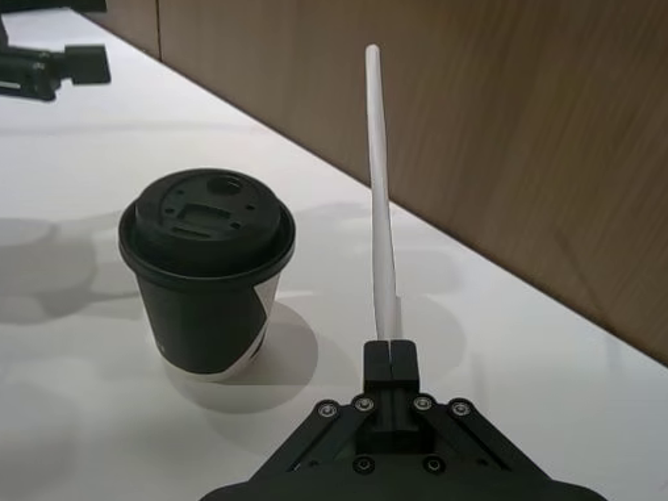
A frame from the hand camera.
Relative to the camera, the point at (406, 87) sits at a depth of 43cm.
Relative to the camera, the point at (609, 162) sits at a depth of 34cm.
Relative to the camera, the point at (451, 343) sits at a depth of 36cm.
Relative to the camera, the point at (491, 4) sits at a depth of 36cm.
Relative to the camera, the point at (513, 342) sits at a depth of 37cm.
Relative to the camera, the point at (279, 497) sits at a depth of 11cm.
